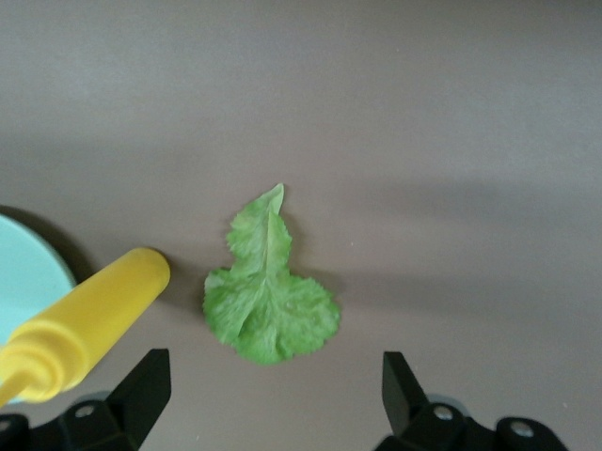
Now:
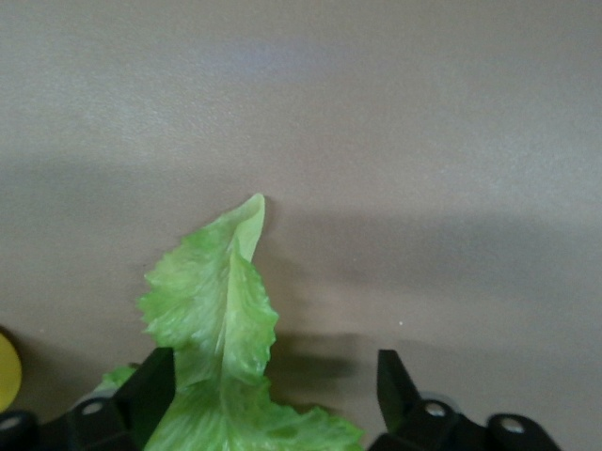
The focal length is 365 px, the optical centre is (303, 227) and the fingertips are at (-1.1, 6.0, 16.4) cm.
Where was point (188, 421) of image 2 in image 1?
[251, 292]
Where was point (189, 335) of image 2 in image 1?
[250, 251]
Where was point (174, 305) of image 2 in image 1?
[243, 237]
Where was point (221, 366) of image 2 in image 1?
[266, 264]
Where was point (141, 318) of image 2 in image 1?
[227, 244]
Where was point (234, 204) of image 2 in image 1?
[268, 188]
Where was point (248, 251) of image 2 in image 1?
[276, 210]
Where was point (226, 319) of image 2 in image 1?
[267, 242]
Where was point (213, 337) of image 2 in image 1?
[261, 251]
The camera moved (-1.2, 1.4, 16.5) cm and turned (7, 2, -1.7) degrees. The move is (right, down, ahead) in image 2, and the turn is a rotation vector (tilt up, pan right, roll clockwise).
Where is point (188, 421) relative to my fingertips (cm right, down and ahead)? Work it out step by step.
Match in image 1: (251, 292)
Lens distortion: small
With the camera's turn undone = (251, 292) rotated by (-7, -2, 1.7) degrees = (234, 338)
Disparity in y = 338 − 421 = -83 px
Pixels from centre = 338 − 227 = 111 px
Depth = (focal length × move down − pixels from centre × move ahead) ÷ disparity = (365 × 1.4 − 111 × 16.5) ÷ (-83) = (511 − 1831.5) ÷ (-83) = -1320.5 ÷ (-83) = 15.9 cm
Right of the camera ≈ -5.1 cm
Down from the camera ≈ 8.6 cm
From the fingertips = (right, down, depth) − fingertips = (-5.1, 8.6, 15.9) − (-1.1, 6.0, 16.4) = (-4.0, 2.6, -0.5) cm
Between the fingers? no
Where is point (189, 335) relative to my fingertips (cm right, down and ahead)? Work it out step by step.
Match in image 1: (250, 251)
Lens distortion: small
With the camera's turn undone = (250, 251) rotated by (-7, -2, 1.7) degrees = (235, 295)
Disparity in x = 235 − 189 = 46 px
Pixels from centre = 235 − 303 = -68 px
Depth = (focal length × move right − pixels from centre × move ahead) ÷ disparity = (365 × (-1.2) − (-68) × 16.5) ÷ 46 = (-438 − (-1122)) ÷ 46 = 684 ÷ 46 = 14.9 cm
Right of the camera = (x − centre x) × depth ÷ focal length = (189 − 303) × 14.9 ÷ 365 = -4.7 cm
Down from the camera = (y − centre y) × depth ÷ focal length = (335 − 227) × 14.9 ÷ 365 = 4.4 cm
From the fingertips = (right, down, depth) − fingertips = (-4.7, 4.4, 14.9) − (-1.1, 6.0, 16.4) = (-3.6, -1.6, -1.5) cm
Between the fingers? maybe
